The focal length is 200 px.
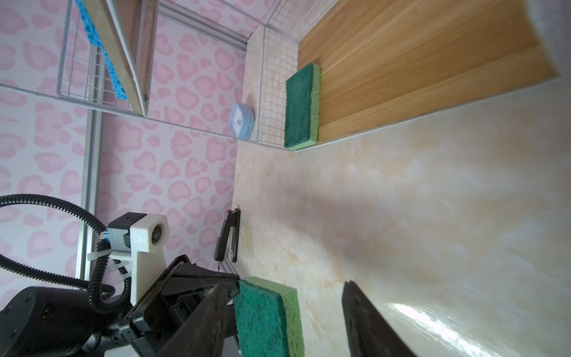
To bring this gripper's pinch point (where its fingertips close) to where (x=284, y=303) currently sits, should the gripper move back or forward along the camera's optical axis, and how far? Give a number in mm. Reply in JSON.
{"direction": "forward", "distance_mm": 53}

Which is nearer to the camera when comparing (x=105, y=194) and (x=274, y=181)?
(x=274, y=181)

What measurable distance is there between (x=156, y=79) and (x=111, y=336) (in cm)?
65.0

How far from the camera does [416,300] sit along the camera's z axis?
19.0 cm

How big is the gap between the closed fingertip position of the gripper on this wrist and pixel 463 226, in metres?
0.164

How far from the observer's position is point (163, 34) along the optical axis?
630mm

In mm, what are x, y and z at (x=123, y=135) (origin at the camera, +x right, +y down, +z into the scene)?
(-487, -126, 608)

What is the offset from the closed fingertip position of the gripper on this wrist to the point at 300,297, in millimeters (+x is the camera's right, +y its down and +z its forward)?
(28, 138, 247)

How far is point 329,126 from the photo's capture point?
11.48 inches

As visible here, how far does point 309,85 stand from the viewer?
305 millimetres

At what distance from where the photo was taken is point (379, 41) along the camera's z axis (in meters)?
0.229

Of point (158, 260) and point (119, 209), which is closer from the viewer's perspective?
point (158, 260)

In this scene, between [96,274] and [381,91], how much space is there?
358 millimetres

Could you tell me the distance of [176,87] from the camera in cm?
66.2

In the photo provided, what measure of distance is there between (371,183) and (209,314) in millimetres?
217

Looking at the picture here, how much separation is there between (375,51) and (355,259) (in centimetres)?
23.4

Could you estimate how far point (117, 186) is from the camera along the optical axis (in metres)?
0.613

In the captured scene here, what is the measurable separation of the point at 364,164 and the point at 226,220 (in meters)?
0.470

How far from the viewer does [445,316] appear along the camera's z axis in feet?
0.561

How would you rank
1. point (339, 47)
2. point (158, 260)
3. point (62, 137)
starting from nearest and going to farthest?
point (158, 260) < point (339, 47) < point (62, 137)

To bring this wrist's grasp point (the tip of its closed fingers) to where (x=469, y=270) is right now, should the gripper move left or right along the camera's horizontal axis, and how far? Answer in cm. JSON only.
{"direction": "right", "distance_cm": 14.8}

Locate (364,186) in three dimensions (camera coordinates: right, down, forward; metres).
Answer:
(0.100, 0.008, 0.248)

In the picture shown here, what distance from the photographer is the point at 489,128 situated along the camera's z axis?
15.5 cm

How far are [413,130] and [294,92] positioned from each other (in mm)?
200

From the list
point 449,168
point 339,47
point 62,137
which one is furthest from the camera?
point 62,137

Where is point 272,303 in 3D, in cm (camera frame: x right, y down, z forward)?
(-0.8, 8.9, 15.4)

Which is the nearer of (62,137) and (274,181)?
(274,181)
